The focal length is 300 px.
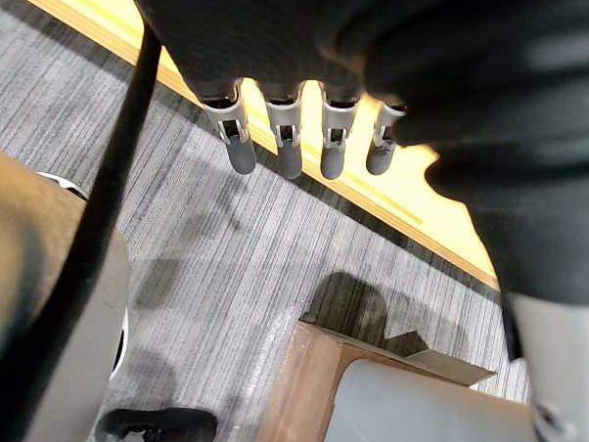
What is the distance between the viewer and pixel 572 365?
0.064 meters

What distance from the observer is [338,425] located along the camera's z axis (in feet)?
1.386

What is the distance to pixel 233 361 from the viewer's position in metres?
0.555

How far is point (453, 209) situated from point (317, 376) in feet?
1.260

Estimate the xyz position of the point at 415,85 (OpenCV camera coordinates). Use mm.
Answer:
(25, -28, 60)

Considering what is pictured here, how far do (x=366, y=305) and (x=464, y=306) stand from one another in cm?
31.1

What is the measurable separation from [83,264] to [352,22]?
75 mm

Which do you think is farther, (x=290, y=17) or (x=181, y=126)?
(x=181, y=126)

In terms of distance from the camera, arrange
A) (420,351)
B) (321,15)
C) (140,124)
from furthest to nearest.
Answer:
(420,351) → (140,124) → (321,15)

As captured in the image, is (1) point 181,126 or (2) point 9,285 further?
(1) point 181,126

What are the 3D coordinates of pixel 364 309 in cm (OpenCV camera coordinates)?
(16.1, 20.2, 66.6)

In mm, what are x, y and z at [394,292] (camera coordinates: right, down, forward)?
(242, 172, 698)

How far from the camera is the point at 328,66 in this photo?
80mm

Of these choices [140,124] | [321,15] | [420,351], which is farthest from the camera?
[420,351]

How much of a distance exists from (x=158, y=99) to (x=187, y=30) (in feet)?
1.890

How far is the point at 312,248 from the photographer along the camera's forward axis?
637mm

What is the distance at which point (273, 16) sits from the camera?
0.065m

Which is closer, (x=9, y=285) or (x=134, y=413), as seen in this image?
(x=9, y=285)

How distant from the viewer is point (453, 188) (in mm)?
67

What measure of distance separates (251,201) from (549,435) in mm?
557

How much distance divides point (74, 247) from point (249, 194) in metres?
0.544

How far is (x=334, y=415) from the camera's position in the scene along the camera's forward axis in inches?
17.30

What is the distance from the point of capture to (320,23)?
6.4 centimetres
